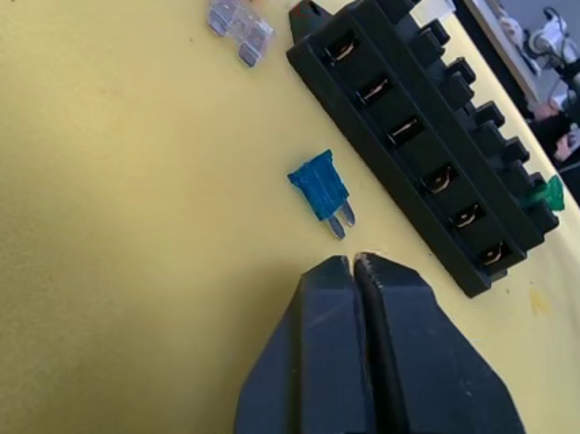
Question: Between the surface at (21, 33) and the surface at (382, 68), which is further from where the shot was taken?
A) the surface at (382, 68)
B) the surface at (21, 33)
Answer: A) the surface at (382, 68)

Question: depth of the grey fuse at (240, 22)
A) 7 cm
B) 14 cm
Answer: B) 14 cm

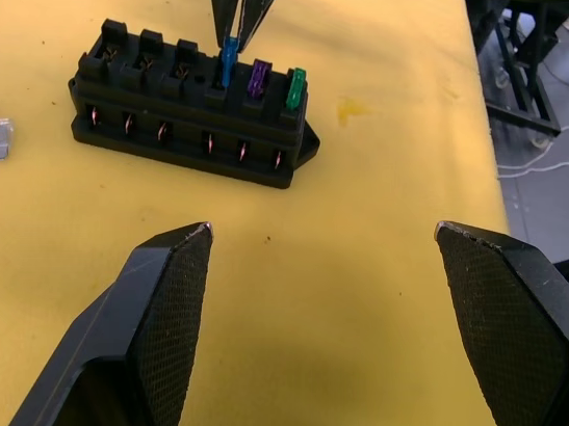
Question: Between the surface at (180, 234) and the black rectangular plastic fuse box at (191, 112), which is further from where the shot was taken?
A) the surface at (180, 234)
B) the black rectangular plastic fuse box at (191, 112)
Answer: B) the black rectangular plastic fuse box at (191, 112)

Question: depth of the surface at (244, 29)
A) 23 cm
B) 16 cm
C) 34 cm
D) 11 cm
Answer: B) 16 cm

